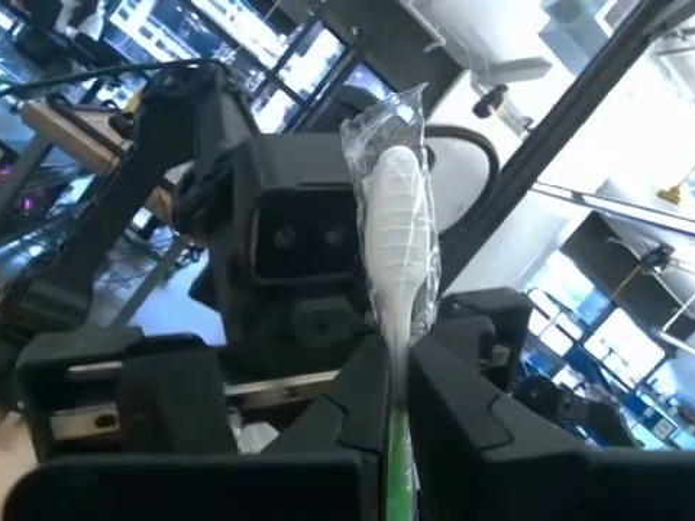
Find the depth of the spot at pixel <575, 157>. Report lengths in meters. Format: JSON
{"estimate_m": 3.780}

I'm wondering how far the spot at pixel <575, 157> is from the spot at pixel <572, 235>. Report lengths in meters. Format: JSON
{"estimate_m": 1.397}

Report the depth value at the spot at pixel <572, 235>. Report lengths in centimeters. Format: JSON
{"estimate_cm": 493.4}

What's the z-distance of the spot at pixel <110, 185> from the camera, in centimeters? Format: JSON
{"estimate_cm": 50.0}

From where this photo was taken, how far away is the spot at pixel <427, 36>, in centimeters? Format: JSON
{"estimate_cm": 461.7}

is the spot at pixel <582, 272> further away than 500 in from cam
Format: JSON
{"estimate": false}

